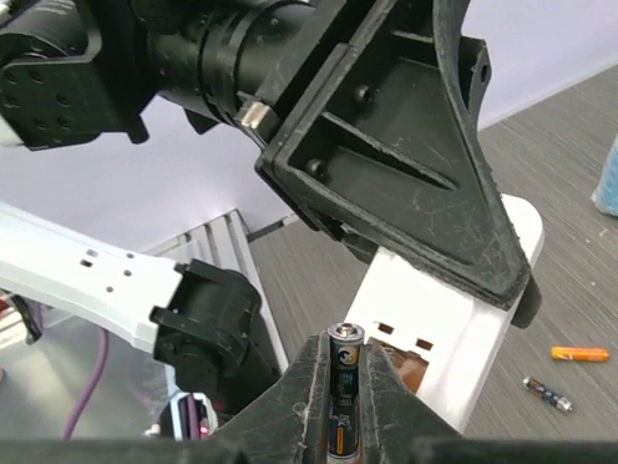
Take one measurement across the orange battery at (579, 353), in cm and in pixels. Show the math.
Physical size ~ 4.5 cm
Edges: (550, 352), (608, 355)
Apparent size = sqrt((608 - 550)**2 + (355 - 352)**2) = 58 px
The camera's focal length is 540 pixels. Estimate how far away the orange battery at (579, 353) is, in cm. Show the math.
Distance from the camera = focal length * physical size / apparent size = 540 * 4.5 / 58 = 41.9 cm
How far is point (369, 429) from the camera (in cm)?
8.6
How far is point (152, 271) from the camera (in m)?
0.41
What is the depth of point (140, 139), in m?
0.26
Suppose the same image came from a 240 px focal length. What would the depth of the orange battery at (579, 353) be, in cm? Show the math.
Distance from the camera = focal length * physical size / apparent size = 240 * 4.5 / 58 = 18.6 cm
